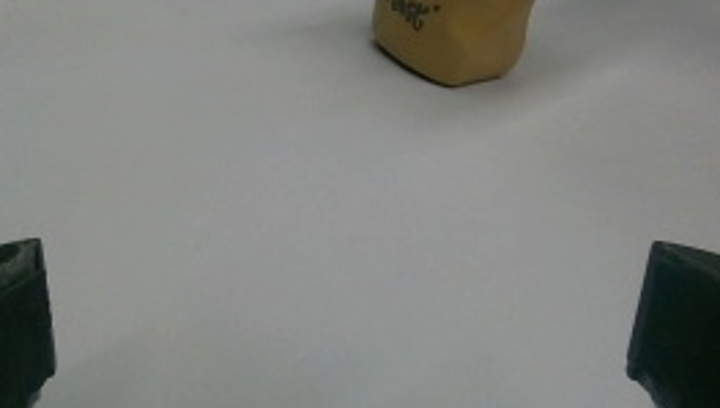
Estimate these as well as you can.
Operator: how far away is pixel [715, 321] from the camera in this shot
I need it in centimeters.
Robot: 7.5
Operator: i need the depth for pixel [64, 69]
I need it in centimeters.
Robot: 27.9
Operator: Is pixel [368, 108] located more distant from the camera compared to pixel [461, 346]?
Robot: Yes.
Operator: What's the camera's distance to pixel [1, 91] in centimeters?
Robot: 25.4
